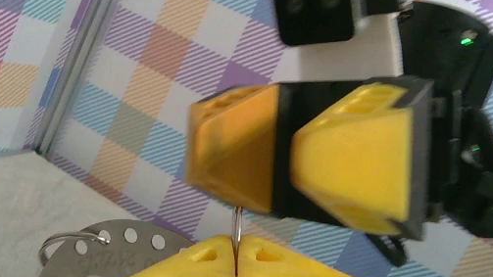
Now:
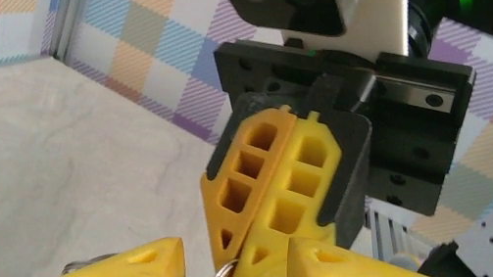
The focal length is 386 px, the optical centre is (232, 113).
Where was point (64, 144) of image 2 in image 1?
[34, 248]
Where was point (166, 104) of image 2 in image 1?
[146, 205]
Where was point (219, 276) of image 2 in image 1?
moved
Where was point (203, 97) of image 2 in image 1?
[185, 200]
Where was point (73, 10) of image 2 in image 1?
[63, 106]
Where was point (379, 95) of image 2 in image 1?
hidden
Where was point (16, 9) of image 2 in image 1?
[6, 103]
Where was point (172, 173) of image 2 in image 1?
out of view
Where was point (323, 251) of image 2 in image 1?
on the gripper
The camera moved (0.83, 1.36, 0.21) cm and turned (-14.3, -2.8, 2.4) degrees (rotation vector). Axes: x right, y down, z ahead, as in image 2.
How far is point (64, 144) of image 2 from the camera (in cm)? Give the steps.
Match in image 1: (34, 248)
Lens distortion: small
Without the rotation = (34, 248) rotated by (14.3, 2.8, -2.4) degrees = (71, 152)
Disparity in y = 152 - 144 = 8 px, too small to triangulate
Estimated depth ≈ 55.4 cm
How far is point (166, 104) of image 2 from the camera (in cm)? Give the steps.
Match in image 1: (146, 205)
Lens distortion: small
Without the rotation = (146, 205) rotated by (14.3, 2.8, -2.4) degrees = (170, 110)
Disparity in y = 110 - 104 = 6 px, too small to triangulate
Estimated depth ≈ 83.3 cm
